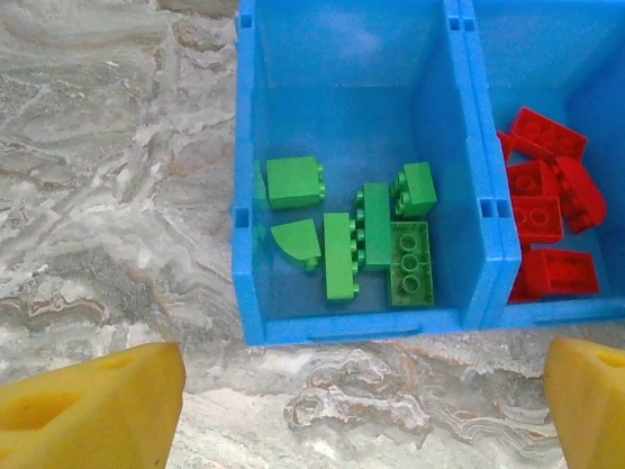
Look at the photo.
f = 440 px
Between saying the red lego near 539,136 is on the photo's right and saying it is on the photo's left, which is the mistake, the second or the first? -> the second
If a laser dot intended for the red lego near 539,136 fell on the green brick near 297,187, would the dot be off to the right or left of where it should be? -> left
